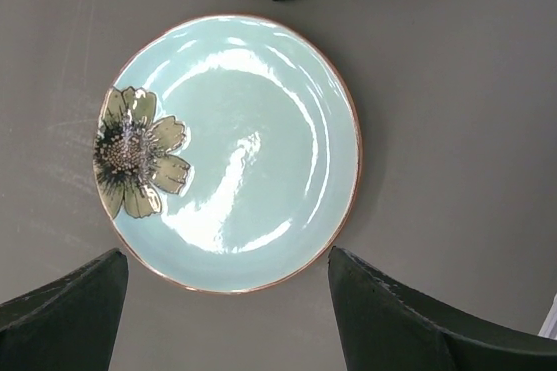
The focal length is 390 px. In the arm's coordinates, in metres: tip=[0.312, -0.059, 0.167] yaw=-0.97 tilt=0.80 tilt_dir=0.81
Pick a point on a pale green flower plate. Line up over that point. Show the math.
Pale green flower plate: pixel (232, 153)
Where the gripper would land: (272, 215)
Offset right in the image: about -0.030 m
Offset up in the image: about 0.045 m
Image right, in the arm's axes = (cos(yaw), sin(yaw)) = (cos(-0.97), sin(-0.97)) = (0.565, -0.825)
Image up, in the arm's axes = (-sin(yaw), cos(yaw)) = (0.825, 0.565)
Move = offset right * image right + offset up * image up = -0.030 * (0.565, -0.825) + 0.045 * (0.825, 0.565) = (0.020, 0.050) m
Goal = tip + move = (0.312, -0.059) + (0.020, 0.050) = (0.332, -0.009) m
Length of the move = sqrt(0.020^2 + 0.050^2) = 0.054 m
Lined up to begin with (within 0.02 m)? 0.054 >= 0.02, so no
